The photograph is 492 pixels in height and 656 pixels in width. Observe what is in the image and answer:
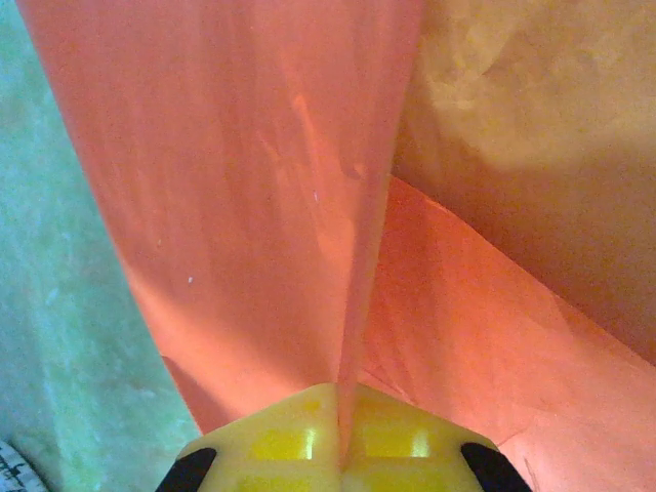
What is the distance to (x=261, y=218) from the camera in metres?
0.175

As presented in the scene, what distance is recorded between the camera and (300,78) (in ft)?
0.478

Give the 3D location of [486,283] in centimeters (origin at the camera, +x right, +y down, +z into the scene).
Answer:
(5.0, 1.2, 12.9)

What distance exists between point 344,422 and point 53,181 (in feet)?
0.959

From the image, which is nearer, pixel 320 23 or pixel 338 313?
pixel 320 23

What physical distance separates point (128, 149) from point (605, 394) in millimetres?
240

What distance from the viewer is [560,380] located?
123 mm

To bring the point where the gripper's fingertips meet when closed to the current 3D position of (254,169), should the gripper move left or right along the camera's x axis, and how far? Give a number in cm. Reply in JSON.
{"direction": "left", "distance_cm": 3.4}

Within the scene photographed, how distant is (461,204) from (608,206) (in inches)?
1.56

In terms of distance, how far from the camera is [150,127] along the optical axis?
206 mm

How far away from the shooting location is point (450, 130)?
0.416 ft

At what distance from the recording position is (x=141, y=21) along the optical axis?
191 mm

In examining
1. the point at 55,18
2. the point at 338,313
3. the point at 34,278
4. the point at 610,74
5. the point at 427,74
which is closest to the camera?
the point at 610,74

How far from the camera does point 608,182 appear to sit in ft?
0.355

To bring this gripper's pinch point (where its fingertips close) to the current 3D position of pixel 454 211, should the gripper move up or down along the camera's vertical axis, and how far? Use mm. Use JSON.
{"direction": "up", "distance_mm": 48}

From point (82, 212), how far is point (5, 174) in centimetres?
11.4

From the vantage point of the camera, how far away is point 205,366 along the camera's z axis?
0.733 feet

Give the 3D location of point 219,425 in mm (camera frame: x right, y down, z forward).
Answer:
(-64, 103, 227)

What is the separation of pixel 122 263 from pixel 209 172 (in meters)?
0.104

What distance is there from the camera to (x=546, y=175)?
4.54 inches

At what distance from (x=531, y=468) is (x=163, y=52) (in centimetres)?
22.9

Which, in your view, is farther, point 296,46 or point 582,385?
point 296,46

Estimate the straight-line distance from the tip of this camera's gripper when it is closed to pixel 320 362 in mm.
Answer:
85

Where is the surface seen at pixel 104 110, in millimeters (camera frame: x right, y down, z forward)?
(-129, -78, 225)

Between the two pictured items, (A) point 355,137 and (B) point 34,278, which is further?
(B) point 34,278

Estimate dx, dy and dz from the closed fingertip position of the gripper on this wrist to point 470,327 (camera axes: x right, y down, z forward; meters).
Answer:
(0.046, -0.009, 0.042)

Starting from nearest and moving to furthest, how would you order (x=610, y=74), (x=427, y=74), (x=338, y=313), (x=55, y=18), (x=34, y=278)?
(x=610, y=74), (x=427, y=74), (x=338, y=313), (x=55, y=18), (x=34, y=278)
